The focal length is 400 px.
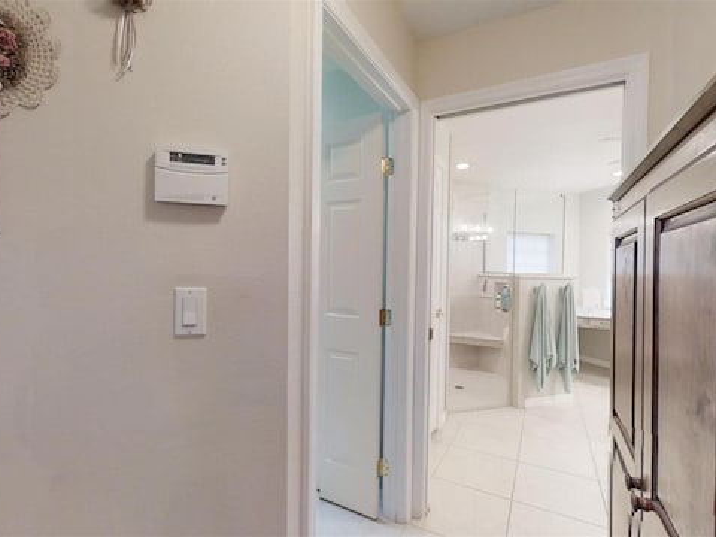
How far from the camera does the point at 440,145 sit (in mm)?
2812

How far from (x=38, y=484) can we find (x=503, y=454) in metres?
2.71

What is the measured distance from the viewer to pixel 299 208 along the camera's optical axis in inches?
44.2

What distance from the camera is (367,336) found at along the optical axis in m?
2.01

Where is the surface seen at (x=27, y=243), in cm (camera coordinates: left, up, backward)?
(67, 5, -80)

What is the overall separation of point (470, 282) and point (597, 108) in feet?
8.00

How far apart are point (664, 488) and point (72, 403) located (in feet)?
3.71

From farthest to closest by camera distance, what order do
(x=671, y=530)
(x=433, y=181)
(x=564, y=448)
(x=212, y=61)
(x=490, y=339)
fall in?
(x=490, y=339), (x=564, y=448), (x=433, y=181), (x=212, y=61), (x=671, y=530)

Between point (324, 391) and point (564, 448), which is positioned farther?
point (564, 448)

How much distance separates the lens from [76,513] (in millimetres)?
858

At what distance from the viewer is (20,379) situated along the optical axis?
80cm

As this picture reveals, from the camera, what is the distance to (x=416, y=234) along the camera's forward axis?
198 centimetres

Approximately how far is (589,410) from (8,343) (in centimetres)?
420

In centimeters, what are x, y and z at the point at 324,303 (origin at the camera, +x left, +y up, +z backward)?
(18, -19, -214)

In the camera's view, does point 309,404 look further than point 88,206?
Yes

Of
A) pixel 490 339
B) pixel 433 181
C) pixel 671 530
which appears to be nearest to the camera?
pixel 671 530

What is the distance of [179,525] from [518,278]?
11.7ft

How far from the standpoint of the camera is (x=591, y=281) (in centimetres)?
532

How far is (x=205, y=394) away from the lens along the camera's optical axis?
100 centimetres

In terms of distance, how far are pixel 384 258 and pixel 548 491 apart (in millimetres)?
1704

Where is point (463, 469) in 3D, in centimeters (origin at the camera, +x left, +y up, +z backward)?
(-68, -129, -255)

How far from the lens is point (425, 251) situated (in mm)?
2006

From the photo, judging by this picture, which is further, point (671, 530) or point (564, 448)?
point (564, 448)
